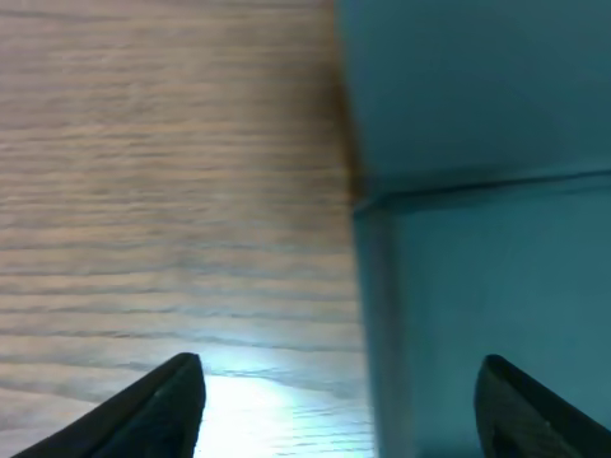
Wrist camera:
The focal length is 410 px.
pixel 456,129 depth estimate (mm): 195
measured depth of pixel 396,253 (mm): 197
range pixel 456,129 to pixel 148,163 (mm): 149
